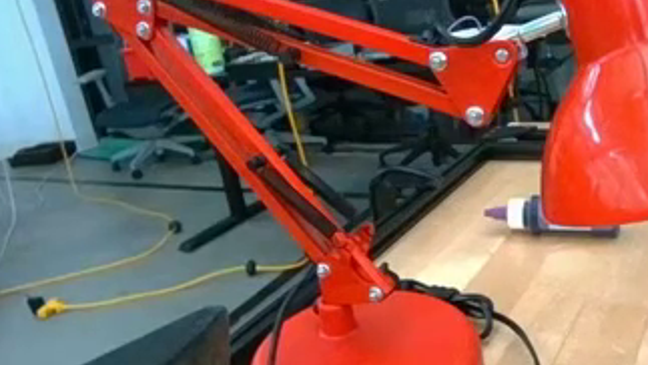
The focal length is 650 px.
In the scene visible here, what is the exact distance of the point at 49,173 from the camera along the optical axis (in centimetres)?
443.2

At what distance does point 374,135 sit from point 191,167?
120.8 centimetres

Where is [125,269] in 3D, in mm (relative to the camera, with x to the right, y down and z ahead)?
(-816, 366, 2772)

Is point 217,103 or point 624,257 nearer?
point 217,103

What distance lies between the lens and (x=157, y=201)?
3.598 metres

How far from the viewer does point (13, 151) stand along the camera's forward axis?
4.154 m

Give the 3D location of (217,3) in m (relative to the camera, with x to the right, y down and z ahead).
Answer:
(-0.057, -0.098, 0.373)

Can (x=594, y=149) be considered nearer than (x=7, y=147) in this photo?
Yes

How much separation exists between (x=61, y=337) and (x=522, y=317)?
2.117 meters

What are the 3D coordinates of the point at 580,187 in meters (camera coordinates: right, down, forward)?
(0.103, 0.002, 0.251)

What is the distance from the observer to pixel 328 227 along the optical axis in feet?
1.285

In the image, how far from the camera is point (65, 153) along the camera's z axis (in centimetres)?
433.9

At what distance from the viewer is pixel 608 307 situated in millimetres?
436

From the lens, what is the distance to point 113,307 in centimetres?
241.6

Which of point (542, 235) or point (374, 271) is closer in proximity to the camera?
point (374, 271)

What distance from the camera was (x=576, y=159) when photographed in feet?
0.836

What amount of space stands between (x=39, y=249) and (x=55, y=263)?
0.847ft

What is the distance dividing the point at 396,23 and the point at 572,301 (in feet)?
7.502

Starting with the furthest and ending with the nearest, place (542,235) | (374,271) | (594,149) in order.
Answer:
1. (542,235)
2. (374,271)
3. (594,149)

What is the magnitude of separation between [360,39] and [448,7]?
2.375 meters

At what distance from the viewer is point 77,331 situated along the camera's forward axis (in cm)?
228.4

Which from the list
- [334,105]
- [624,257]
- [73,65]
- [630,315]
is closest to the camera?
[630,315]

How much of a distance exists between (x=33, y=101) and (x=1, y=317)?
6.725 feet
